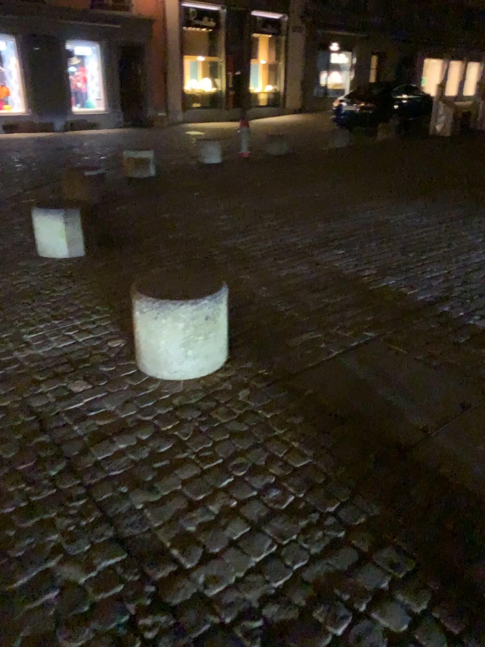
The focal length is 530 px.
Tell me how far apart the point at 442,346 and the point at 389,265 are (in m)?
1.37

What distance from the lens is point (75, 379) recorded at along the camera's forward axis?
2625 mm

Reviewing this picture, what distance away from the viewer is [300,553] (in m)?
1.67

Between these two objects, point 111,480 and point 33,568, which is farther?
point 111,480

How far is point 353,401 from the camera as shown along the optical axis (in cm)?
245

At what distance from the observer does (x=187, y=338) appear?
99.6 inches

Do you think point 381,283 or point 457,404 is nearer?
point 457,404

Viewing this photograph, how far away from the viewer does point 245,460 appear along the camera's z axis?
2070mm

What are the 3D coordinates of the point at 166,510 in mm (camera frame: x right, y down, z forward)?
(-258, 670, 1834)

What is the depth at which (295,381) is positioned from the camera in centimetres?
260

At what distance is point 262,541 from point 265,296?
206cm

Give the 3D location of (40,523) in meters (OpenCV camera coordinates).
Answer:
(-0.67, 0.69, 1.76)

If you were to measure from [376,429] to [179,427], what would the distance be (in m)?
0.84

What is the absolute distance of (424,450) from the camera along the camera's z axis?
2.12 meters

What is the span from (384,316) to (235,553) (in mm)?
2012

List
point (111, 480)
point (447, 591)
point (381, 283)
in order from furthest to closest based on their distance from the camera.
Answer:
point (381, 283) → point (111, 480) → point (447, 591)

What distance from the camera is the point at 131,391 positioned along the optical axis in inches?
99.3

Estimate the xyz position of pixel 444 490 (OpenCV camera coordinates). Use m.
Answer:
(0.74, 0.63, 1.92)

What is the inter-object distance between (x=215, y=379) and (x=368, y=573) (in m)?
1.24

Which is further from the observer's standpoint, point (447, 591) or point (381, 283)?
point (381, 283)

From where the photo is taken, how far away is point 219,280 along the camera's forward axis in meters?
3.78

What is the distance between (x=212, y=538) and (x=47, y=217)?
337 cm

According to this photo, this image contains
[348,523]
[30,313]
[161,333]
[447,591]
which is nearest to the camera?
[447,591]
